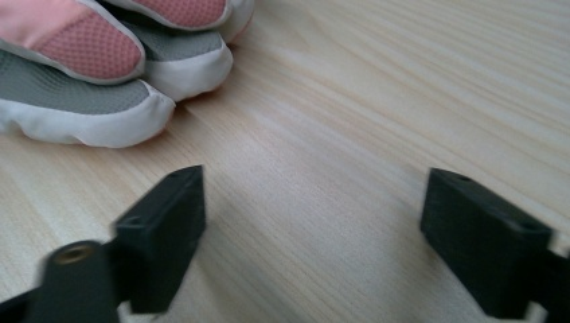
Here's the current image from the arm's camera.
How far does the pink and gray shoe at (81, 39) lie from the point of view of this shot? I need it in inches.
approx. 3.6 inches
